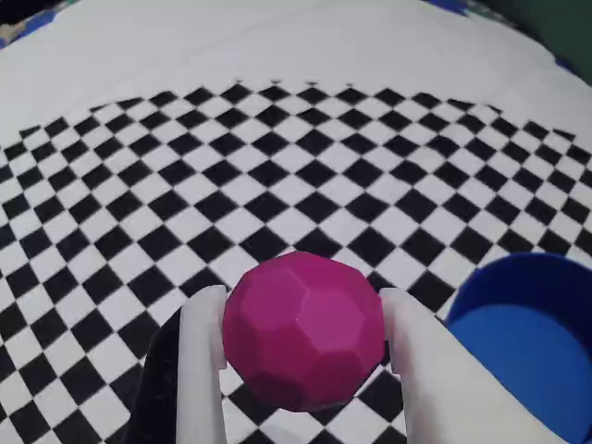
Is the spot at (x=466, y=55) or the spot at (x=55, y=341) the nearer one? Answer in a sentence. Out of the spot at (x=466, y=55) and the spot at (x=55, y=341), closest to the camera is the spot at (x=55, y=341).
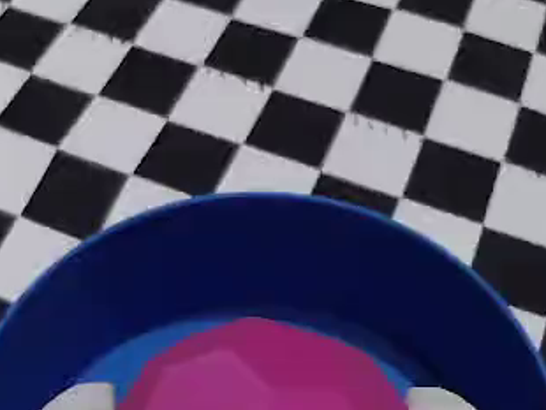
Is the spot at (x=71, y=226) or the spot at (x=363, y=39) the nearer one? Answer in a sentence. Out of the spot at (x=71, y=226) and the spot at (x=363, y=39), closest to the camera is the spot at (x=71, y=226).
